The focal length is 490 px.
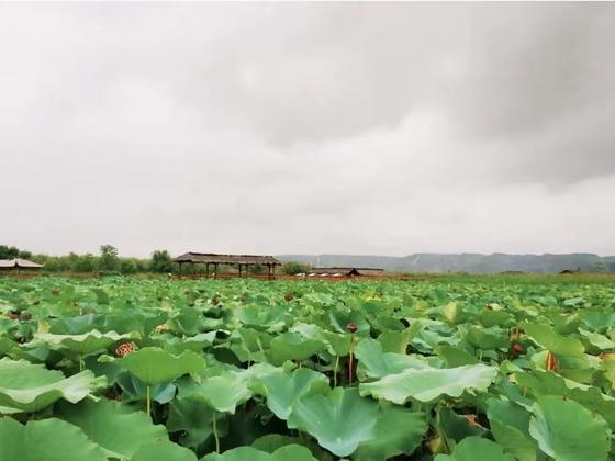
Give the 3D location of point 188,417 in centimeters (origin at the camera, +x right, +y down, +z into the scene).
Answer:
(-30, 46, 122)

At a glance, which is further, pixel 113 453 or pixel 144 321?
pixel 144 321

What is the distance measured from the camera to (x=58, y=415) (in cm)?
106

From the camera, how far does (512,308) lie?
4.59 m

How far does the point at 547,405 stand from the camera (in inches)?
42.6

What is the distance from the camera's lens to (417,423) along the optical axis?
42.0 inches

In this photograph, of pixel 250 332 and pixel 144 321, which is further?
pixel 144 321

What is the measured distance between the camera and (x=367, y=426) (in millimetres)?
1061

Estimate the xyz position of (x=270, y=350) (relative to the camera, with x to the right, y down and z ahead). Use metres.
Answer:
(-0.12, 0.41, 1.67)

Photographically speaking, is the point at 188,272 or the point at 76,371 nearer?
the point at 76,371

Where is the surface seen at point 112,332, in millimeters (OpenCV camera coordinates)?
(-703, 367, 1778)

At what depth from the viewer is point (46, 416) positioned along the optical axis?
1.06 metres

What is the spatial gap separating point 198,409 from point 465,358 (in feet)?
2.78

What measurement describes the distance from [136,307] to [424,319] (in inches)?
79.8

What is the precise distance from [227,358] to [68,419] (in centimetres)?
99

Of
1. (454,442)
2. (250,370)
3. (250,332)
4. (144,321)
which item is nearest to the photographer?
(454,442)

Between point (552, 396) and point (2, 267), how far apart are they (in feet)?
201

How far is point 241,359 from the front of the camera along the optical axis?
1.83 meters

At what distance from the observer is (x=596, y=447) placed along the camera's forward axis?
992 mm

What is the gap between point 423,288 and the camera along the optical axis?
40.1ft

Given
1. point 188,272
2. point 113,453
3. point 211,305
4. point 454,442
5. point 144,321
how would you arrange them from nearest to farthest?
point 113,453
point 454,442
point 144,321
point 211,305
point 188,272

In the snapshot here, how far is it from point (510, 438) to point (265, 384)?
565 millimetres

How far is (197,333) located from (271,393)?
126cm
